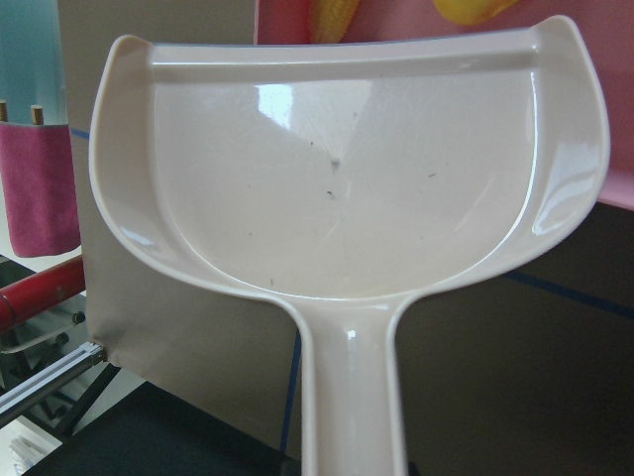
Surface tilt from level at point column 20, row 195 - 22 degrees
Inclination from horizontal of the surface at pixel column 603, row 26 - 1 degree
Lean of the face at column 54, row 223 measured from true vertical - 39 degrees
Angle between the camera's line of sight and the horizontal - 56 degrees
